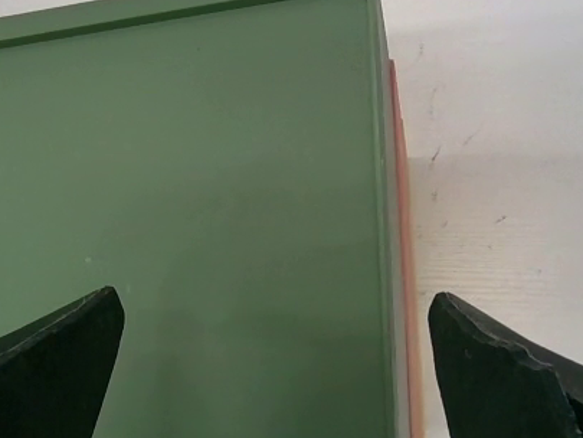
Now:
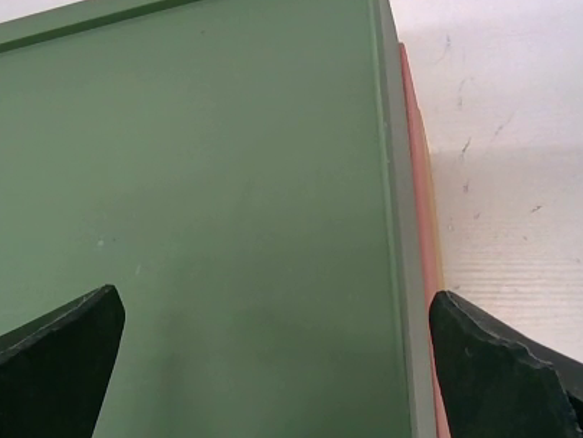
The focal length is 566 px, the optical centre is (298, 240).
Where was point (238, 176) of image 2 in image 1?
[219, 210]
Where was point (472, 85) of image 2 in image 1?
[444, 94]
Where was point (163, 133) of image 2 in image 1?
[142, 160]
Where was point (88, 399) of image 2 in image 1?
on the gripper
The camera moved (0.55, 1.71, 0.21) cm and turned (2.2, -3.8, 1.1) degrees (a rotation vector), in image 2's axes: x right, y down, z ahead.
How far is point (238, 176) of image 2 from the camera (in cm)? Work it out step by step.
Same point in image 1: (219, 210)
Lens distortion: small
With the camera's turn undone = (219, 210) rotated by (-2.2, 3.8, -1.1) degrees = (257, 233)
Parallax in y = 233 - 176 = 57 px
Pixels from centre = 233 - 240 = -7 px
Depth = (focal length * move down - pixels from centre * move ahead) / parallax = (566 * 1.71 - (-7) * 0.21) / 57 = (967.86 - (-1.47)) / 57 = 969.33 / 57 = 17.0 cm
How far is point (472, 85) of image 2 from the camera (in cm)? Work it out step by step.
Same point in image 1: (444, 94)
Lens distortion: small
With the camera's turn undone = (444, 94) rotated by (-2.2, 3.8, -1.1) degrees = (481, 111)
Parallax in y = 111 - 85 = 26 px
Pixels from centre = 111 - 240 = -129 px
Depth = (focal length * move down - pixels from centre * move ahead) / parallax = (566 * 1.71 - (-129) * 0.21) / 26 = (967.86 - (-27.09)) / 26 = 994.95 / 26 = 38.3 cm
